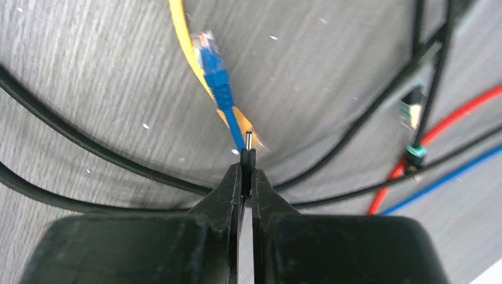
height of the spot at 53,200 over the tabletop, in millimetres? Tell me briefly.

The spot at 53,200 is 32 millimeters above the tabletop.

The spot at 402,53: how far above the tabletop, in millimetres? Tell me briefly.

Relative to the tabletop, the height of the spot at 402,53 is 0 millimeters.

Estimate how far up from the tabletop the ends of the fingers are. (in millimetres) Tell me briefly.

The tool tip's height over the tabletop is 38 millimeters.

